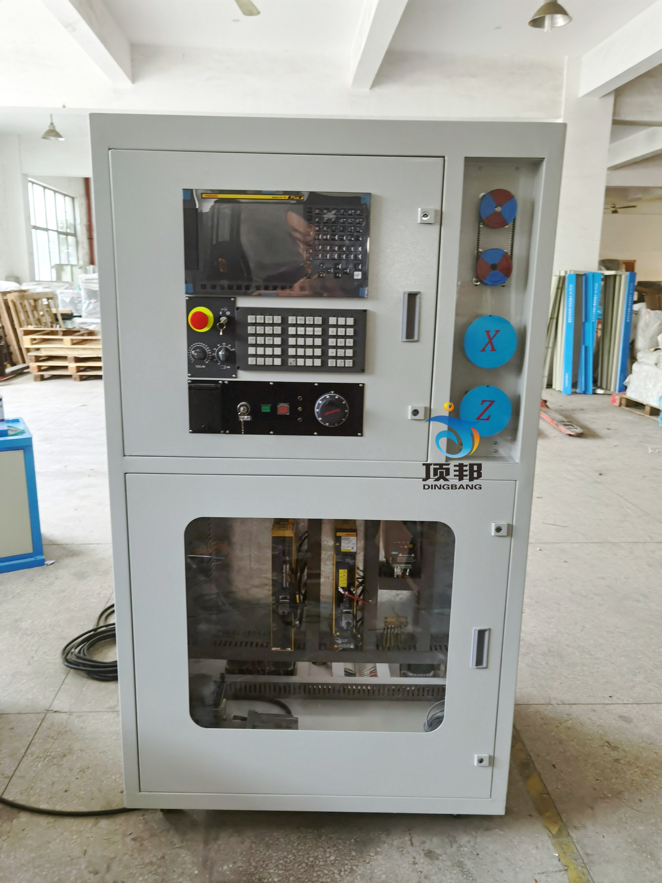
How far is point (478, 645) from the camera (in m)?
1.694
